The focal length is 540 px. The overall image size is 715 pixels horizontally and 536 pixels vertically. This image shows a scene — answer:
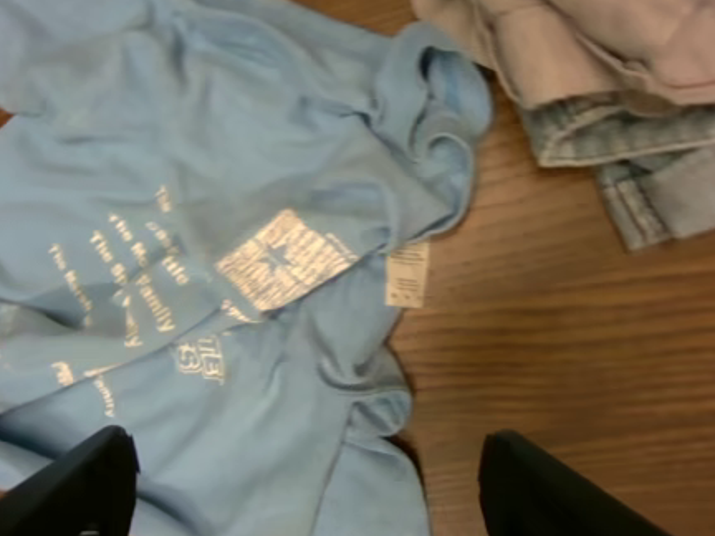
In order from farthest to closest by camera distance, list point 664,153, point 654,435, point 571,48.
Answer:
point 654,435 → point 664,153 → point 571,48

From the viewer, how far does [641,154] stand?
251 millimetres

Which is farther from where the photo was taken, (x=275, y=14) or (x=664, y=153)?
(x=275, y=14)

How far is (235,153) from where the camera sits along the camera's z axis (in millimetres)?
315

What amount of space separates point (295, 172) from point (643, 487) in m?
0.241

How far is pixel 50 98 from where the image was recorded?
0.338m

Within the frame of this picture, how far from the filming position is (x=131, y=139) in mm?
328

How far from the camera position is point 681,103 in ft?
0.666

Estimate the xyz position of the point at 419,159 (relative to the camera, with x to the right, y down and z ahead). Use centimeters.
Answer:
(3.3, -5.8, 29.3)

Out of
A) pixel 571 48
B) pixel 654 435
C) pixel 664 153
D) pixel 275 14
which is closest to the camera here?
pixel 571 48

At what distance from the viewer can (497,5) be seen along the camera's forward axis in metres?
0.215

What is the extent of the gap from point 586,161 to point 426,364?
5.07 inches

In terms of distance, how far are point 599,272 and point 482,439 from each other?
0.105 metres

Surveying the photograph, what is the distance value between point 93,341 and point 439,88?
0.861 ft

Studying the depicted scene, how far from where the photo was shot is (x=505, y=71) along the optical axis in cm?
22.4

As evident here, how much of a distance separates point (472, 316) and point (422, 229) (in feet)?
0.177

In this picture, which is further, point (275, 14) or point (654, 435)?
point (275, 14)

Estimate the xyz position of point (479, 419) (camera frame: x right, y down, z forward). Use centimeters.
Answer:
(6.3, 8.0, 29.2)

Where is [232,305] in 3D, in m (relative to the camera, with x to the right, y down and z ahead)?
(-0.067, 0.020, 0.281)

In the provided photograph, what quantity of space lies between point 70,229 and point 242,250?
14.3cm

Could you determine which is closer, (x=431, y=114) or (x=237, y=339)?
(x=431, y=114)

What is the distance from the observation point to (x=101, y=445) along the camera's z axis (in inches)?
3.11

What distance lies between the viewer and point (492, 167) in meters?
0.289
